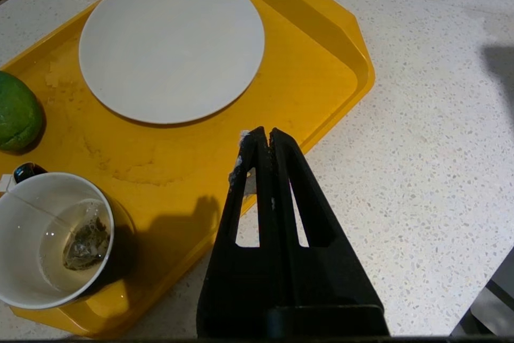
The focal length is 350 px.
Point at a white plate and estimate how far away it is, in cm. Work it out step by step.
Pixel: (172, 40)
Opposite edges: (79, 57), (264, 37)
Apparent size = sqrt((264 - 79)^2 + (57 - 37)^2) = 186 px
Real size: about 20.2 cm
Depth = focal length * real size / apparent size = 350 * 20.2 / 186 = 38.0 cm
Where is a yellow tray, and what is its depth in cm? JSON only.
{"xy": [160, 166], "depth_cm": 35.0}
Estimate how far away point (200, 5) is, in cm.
41.0
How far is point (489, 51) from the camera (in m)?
0.404
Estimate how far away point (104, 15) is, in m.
0.394
